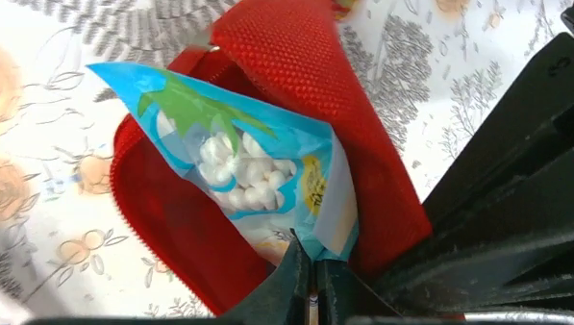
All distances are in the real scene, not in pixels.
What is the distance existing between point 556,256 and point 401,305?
3.8 centimetres

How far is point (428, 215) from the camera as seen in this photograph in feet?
0.334

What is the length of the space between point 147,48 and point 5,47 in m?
0.049

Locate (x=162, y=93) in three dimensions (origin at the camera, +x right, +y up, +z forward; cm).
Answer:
(-3.1, 1.7, 10.9)

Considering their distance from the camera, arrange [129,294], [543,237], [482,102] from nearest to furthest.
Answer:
[543,237] → [129,294] → [482,102]

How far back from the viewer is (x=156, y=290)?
219 mm

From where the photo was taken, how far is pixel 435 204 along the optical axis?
0.336 ft

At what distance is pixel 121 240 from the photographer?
0.666 ft

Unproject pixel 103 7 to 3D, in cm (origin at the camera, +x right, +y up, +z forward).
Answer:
(-7.1, 6.0, 17.1)

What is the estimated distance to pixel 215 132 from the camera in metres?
0.109

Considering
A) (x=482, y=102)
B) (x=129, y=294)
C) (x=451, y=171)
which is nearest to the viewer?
(x=451, y=171)

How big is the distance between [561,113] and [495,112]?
1.8 centimetres

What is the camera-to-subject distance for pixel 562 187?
75 millimetres

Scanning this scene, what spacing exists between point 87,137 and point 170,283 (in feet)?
0.284

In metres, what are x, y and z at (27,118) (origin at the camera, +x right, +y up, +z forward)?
(-0.102, 0.017, 0.172)

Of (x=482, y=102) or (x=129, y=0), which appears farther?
(x=482, y=102)

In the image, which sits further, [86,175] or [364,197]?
[86,175]

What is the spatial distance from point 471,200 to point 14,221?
0.594 ft

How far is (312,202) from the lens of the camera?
0.357 feet

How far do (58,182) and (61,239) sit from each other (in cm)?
2.8

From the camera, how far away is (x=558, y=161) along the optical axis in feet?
0.258

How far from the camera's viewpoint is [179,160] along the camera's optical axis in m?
0.115
